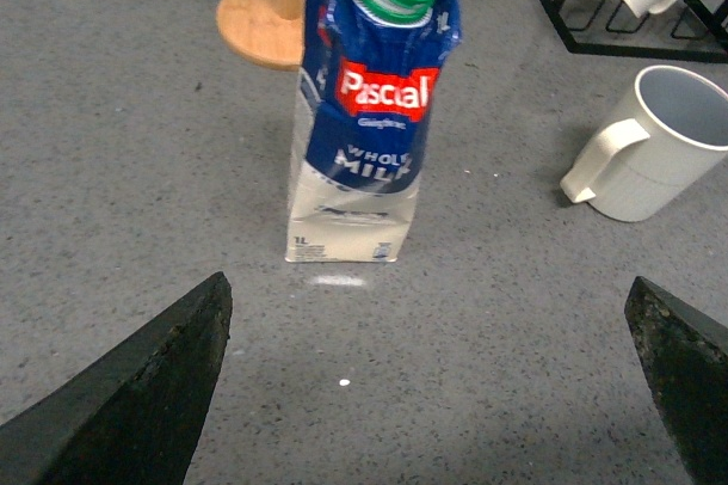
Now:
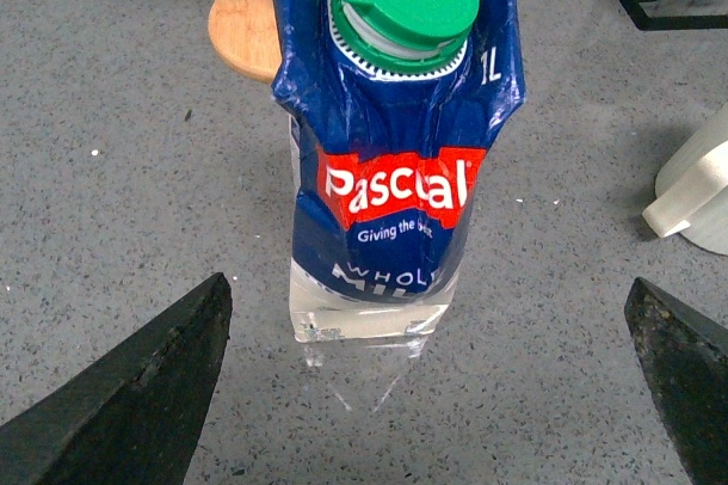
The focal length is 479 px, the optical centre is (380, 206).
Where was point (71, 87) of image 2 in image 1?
[95, 57]
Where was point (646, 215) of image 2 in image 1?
[562, 184]
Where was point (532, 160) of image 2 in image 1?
[479, 143]
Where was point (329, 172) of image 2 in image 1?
[347, 74]
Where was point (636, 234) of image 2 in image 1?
[556, 202]
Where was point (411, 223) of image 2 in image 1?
[391, 122]
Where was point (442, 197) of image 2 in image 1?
[411, 100]
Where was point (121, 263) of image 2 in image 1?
[141, 195]
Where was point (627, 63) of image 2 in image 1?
[558, 77]
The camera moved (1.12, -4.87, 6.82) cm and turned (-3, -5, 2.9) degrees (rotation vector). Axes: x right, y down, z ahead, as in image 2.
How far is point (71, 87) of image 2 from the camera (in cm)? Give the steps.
In image 1: (95, 57)
Lens distortion: small
Corrected for the turn = (95, 57) rotated by (3, 5, -2.9) degrees = (137, 50)
Disparity in x = 137 - 71 = 66 px
Pixels from centre = 137 - 380 = -243 px
Depth = (focal length * move right - pixels from centre * move ahead) / disparity = (479 * 1.12 - (-243) * 6.82) / 66 = (536.48 - (-1657.26)) / 66 = 2193.74 / 66 = 33.2 cm
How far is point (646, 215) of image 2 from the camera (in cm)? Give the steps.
In image 1: (562, 184)
Lens distortion: small
Corrected for the turn = (562, 184) rotated by (3, 5, -2.9) degrees = (610, 147)
Disparity in y = 147 - 215 = -68 px
Pixels from centre = 147 - 206 = -59 px
Depth = (focal length * move down - pixels from centre * move ahead) / disparity = (479 * (-4.87) - (-59) * 6.82) / (-68) = (-2332.73 - (-402.38)) / (-68) = -1930.35 / (-68) = 28.4 cm
